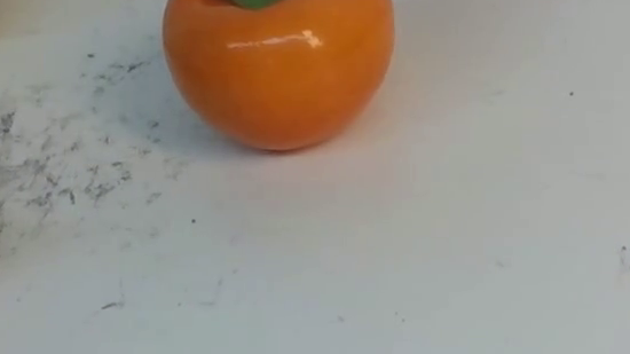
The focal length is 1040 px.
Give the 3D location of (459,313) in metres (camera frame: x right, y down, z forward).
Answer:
(0.042, 0.040, 0.300)

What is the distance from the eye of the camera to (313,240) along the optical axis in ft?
1.102

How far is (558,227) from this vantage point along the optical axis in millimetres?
322

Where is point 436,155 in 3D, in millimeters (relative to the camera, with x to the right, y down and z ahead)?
(42, -8, 361)

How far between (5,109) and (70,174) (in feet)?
0.200

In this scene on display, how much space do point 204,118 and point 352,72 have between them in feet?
0.182

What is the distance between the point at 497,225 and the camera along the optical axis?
32.8cm

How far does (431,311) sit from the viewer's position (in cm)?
30.2

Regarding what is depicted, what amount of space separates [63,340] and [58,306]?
0.016 metres

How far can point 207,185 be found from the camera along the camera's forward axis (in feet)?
1.206

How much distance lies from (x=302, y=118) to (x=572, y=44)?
0.120 metres

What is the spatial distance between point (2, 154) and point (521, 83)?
0.648ft

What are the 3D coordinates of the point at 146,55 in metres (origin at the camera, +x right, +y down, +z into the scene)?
(-0.070, -0.050, 0.445)

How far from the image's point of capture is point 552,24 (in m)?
0.416

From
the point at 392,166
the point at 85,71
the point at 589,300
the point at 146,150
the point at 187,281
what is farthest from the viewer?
the point at 85,71

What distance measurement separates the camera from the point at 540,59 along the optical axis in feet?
1.306

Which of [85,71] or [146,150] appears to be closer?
[146,150]

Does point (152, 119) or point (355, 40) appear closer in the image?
point (355, 40)

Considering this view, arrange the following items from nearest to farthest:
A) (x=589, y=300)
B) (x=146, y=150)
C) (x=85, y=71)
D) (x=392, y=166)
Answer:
(x=589, y=300) → (x=392, y=166) → (x=146, y=150) → (x=85, y=71)

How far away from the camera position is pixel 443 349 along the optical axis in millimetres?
289

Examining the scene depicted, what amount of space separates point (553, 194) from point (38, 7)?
0.272 meters

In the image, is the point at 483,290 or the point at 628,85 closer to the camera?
the point at 483,290

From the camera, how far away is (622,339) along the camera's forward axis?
11.09 inches
